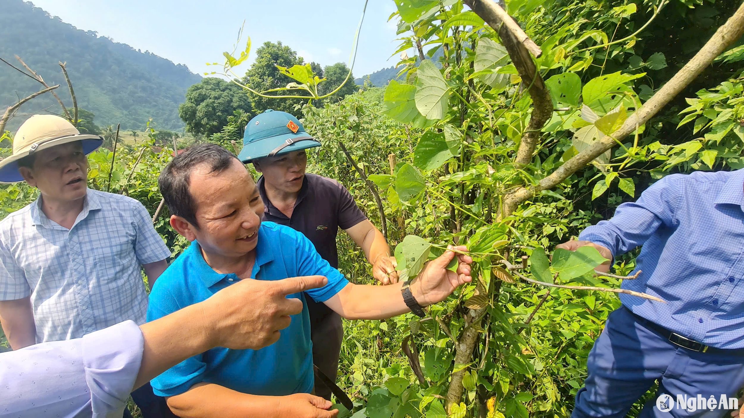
what depth is the dark purple polo shirt at (317, 213) at
Answer in meters. Number only. 1.34
